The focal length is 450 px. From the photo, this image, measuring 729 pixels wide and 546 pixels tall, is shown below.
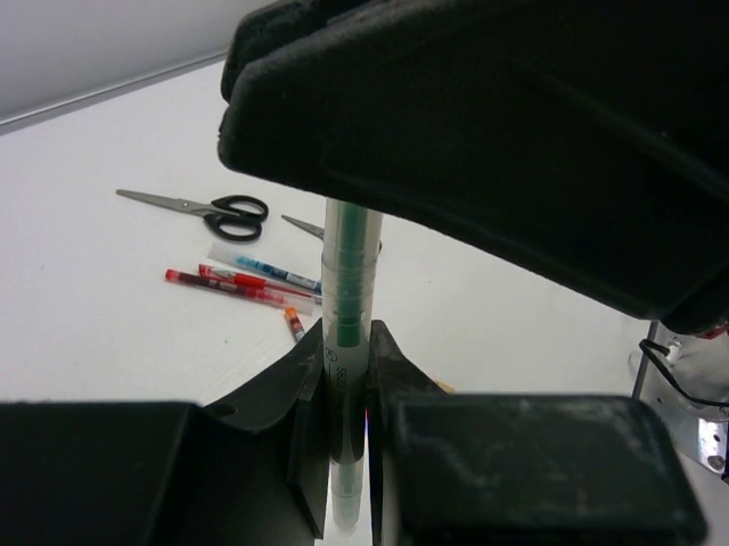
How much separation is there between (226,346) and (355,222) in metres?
0.326

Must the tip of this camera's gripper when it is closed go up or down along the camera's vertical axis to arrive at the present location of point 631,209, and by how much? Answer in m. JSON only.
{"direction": "up", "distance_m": 0.026}

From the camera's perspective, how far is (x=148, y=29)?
2.026 ft

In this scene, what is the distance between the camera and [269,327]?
406 millimetres

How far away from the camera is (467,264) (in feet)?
1.697

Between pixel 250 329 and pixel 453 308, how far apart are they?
0.210 metres

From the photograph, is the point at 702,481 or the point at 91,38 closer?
the point at 702,481

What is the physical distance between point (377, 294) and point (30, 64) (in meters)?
0.499

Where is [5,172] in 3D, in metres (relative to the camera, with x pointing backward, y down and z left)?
(-0.445, -0.108, 0.367)

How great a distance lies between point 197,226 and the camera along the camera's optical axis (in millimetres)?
459

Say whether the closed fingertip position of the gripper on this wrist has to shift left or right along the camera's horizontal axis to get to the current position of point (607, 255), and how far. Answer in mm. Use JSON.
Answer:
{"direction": "right", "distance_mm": 42}

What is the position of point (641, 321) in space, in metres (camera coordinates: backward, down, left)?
(-0.530, 0.051, -0.330)

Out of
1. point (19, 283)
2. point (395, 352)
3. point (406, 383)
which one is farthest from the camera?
point (19, 283)

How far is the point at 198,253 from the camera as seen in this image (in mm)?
439

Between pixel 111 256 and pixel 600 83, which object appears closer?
pixel 600 83

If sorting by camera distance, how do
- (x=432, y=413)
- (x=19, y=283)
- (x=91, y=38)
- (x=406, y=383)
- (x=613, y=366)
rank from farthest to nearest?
(x=91, y=38) > (x=613, y=366) > (x=19, y=283) > (x=406, y=383) > (x=432, y=413)

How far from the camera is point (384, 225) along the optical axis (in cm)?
52.4

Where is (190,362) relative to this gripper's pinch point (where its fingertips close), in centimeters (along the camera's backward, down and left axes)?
(-21.9, 5.3, 14.1)

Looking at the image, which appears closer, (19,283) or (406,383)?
(406,383)

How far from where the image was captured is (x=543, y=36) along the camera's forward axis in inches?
1.93

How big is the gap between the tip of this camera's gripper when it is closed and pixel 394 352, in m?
0.042

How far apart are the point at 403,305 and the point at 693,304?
0.386 m

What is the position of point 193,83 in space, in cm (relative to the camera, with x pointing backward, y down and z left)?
(-61.5, -27.2, 24.3)

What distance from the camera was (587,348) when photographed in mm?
480

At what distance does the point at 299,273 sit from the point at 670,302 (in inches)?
15.69

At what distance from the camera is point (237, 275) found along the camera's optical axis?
0.424 metres

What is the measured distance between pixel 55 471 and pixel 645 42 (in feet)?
0.233
